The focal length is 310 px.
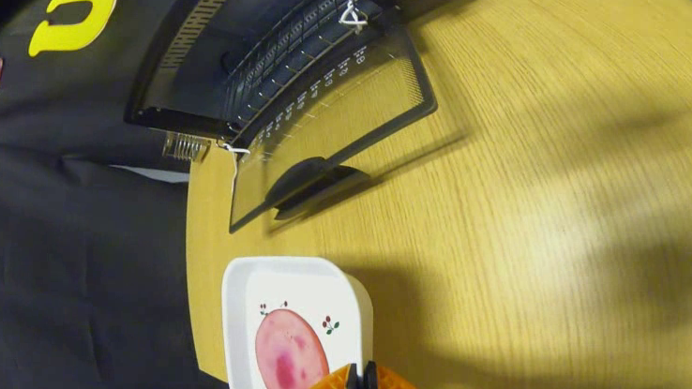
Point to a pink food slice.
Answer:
[288,359]

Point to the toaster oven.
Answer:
(288,23)

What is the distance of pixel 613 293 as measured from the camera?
0.11 m

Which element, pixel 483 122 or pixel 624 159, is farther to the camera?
pixel 483 122

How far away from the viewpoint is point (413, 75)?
175mm

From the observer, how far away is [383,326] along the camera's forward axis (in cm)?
21.4

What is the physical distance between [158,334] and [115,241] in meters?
0.33

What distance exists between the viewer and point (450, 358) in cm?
17.0

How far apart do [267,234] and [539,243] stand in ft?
0.94

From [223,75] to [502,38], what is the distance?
0.34 meters

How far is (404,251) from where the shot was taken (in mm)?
212

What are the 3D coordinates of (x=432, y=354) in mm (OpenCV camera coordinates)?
(60, 126, 180)

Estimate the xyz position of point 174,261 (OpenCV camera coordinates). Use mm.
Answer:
(-507, 197, 784)

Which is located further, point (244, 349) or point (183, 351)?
point (183, 351)

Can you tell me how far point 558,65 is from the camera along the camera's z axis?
14.3cm

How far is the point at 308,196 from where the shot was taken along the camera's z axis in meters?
0.26

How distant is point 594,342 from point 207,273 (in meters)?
0.56

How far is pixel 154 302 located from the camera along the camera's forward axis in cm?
68.8
